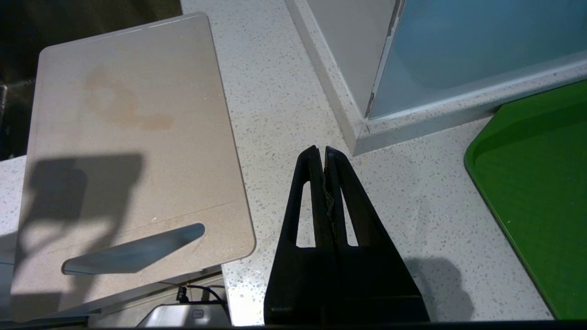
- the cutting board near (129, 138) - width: 27.4 cm
